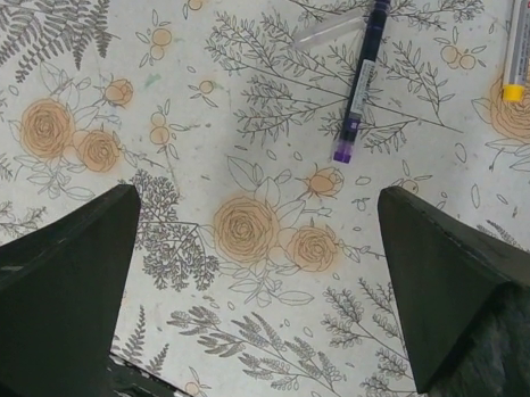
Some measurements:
Q1. am i left of the dark blue pen at pixel (364, 66)
Return a boolean.
A1. true

Q2. What's the forward offset of the dark blue pen at pixel (364, 66) from the fingertips along the tool axis?
A2. 12 cm

